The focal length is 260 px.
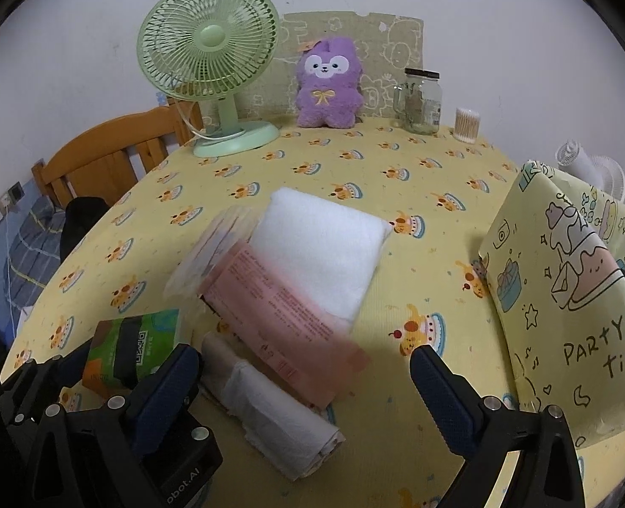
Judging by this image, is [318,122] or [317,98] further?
[318,122]

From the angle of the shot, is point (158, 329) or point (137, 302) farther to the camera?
point (137, 302)

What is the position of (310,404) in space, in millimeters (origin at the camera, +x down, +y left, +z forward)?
(78, 1, 119)

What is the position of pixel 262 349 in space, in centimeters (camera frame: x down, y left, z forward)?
(4.7, 2.5, 12.1)

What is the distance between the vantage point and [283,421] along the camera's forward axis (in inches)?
3.71

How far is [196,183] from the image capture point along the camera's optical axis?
33.2 cm

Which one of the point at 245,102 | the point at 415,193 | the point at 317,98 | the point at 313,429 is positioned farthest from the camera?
the point at 245,102

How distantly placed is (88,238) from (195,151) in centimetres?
25.9

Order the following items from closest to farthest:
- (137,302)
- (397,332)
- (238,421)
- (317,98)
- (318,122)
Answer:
(238,421) → (397,332) → (137,302) → (317,98) → (318,122)

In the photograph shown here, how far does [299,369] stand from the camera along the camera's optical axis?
117mm

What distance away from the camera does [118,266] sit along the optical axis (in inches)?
8.44

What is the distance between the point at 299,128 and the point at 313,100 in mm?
69

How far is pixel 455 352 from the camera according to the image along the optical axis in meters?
0.135

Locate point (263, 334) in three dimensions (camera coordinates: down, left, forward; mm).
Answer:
(39, 24, 122)

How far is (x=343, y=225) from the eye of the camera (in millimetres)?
134

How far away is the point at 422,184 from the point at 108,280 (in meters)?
0.364

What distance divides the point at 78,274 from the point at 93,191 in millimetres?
798

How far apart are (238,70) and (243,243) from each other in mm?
337

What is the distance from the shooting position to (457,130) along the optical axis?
1.493 ft

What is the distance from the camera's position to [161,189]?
1.101 feet

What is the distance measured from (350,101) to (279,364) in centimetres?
49.8

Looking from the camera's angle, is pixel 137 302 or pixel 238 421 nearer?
pixel 238 421

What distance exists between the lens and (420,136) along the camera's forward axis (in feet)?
1.488
